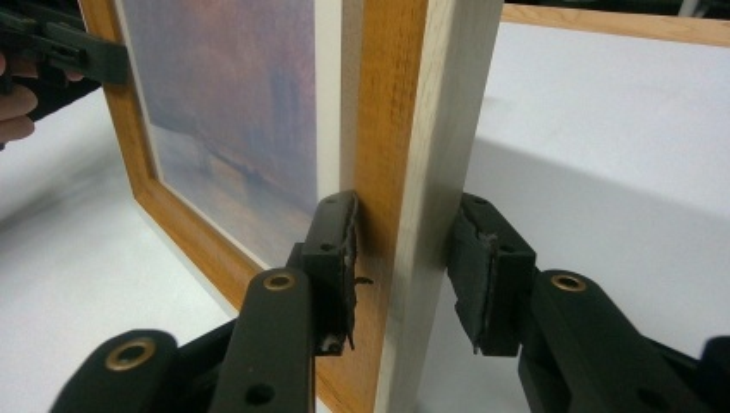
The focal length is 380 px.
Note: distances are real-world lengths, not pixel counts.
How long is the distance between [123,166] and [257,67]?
0.898 feet

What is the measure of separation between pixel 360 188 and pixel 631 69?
0.265 m

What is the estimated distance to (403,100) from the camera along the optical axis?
0.255ft

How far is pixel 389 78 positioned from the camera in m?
0.079

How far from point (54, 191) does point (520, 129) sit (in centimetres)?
39.7

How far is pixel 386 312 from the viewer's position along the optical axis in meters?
0.096

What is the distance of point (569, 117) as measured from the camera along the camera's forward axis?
0.241m

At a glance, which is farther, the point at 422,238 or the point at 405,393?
the point at 405,393

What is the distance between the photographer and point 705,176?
7.49 inches

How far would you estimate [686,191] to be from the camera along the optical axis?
187 mm

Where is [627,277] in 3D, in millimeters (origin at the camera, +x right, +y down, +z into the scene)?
(118, 32, 166)

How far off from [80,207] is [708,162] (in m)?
0.435

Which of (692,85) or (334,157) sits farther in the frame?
(692,85)

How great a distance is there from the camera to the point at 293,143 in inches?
5.01

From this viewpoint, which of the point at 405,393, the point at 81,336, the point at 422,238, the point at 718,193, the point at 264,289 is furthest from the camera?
the point at 81,336

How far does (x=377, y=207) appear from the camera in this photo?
0.299 ft

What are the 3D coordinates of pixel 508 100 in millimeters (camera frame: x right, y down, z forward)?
(104, -76, 268)

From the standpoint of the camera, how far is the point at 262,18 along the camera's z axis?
0.391ft

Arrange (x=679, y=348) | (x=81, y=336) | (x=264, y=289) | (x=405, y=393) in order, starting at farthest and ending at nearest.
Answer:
(x=81, y=336) → (x=679, y=348) → (x=405, y=393) → (x=264, y=289)

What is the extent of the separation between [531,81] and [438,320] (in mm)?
199

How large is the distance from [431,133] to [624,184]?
175 mm

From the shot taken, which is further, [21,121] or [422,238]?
[21,121]

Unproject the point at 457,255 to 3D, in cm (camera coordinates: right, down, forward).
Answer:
(2.3, 1.2, 9.3)
